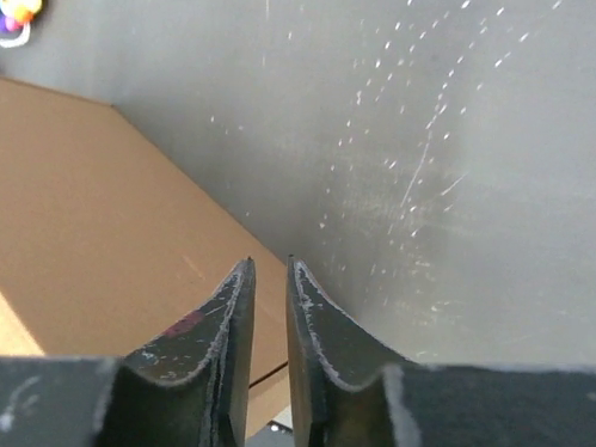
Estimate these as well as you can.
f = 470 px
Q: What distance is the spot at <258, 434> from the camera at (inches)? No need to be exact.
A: 12 inches.
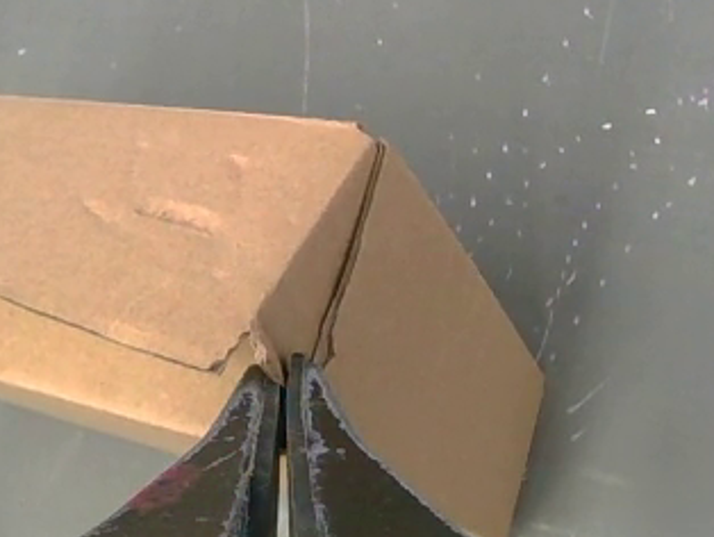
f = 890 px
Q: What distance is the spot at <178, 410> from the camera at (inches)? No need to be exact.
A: 6 inches.
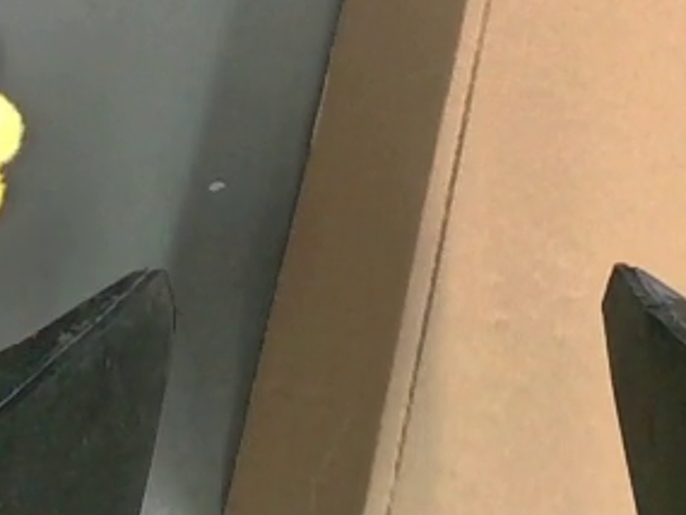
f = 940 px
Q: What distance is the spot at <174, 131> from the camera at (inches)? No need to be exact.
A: 9 inches.
